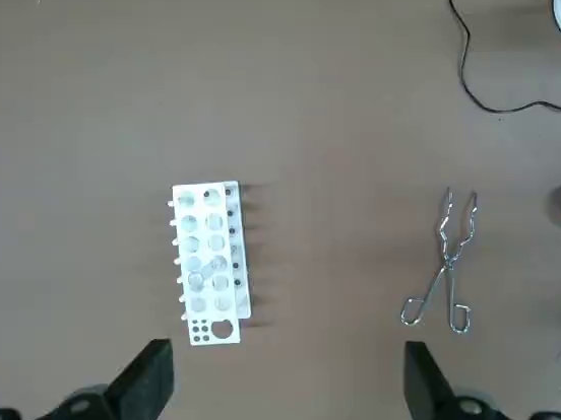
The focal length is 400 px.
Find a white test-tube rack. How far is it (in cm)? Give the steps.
Position in the image: (210, 264)
Endpoints: (202, 182), (219, 343)
Size in pixels = √((219 − 202)² + (343 − 182)²) = 162 px
Physical size ≈ 22.0 cm
Distance = focal length × physical size ÷ size in pixels = 400 × 22.0 ÷ 162 = 54.3 cm
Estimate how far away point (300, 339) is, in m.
0.644
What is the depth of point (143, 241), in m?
0.627
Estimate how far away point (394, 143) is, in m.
0.602
